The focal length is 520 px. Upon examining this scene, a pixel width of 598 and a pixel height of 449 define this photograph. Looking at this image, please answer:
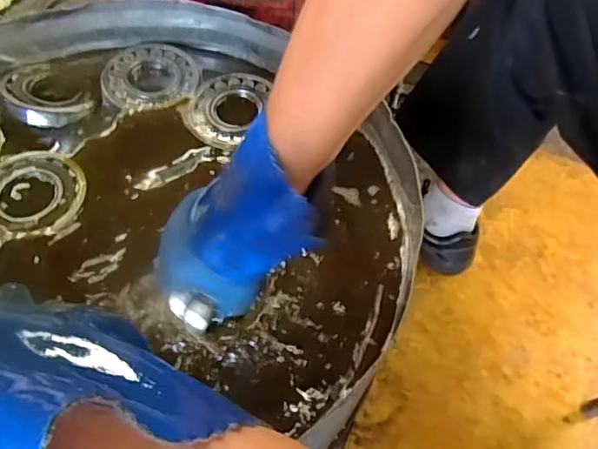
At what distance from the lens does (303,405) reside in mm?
430

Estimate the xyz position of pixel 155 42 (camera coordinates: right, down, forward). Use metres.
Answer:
(-0.195, -0.247, 0.701)

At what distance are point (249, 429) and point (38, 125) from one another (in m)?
0.538

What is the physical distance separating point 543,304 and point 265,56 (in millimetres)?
621

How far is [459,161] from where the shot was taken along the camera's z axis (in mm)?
734

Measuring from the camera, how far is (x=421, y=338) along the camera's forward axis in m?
0.831

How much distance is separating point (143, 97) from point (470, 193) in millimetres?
485

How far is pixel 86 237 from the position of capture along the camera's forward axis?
51.2 cm

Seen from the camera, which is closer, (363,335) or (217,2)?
(363,335)

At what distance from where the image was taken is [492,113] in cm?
65.3

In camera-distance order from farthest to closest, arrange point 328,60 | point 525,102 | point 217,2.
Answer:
point 217,2
point 525,102
point 328,60

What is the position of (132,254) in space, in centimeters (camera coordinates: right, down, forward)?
(-16.2, 2.9, 50.3)

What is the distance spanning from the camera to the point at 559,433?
0.760m

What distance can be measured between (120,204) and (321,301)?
0.761 feet

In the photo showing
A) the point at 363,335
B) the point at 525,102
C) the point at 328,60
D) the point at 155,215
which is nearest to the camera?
the point at 328,60

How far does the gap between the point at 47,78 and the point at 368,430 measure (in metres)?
0.644

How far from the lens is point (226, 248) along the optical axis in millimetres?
384

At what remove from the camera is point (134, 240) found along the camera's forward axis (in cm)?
51.1

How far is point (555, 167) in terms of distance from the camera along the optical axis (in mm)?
1068

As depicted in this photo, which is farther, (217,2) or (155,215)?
(217,2)

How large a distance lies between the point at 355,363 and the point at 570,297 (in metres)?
0.620

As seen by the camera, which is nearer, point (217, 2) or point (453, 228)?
point (217, 2)

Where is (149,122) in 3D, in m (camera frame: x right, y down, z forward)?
(-0.176, -0.120, 0.608)
